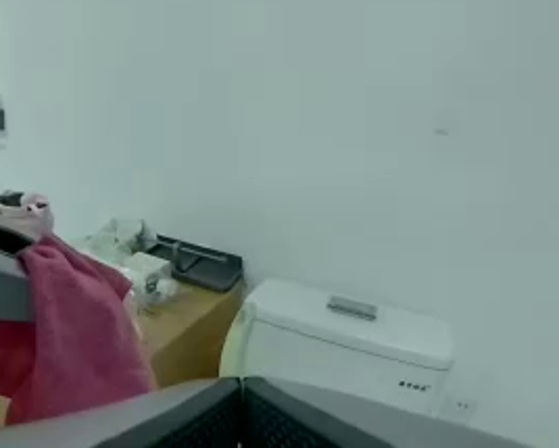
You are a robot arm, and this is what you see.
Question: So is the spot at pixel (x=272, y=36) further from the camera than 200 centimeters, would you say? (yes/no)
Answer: no

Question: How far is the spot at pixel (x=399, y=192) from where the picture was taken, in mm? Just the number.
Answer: 627

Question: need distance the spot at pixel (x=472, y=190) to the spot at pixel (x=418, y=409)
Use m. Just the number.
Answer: 0.413

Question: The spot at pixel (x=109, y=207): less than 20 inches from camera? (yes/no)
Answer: no

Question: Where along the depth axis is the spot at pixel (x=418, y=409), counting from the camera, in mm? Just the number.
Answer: 478

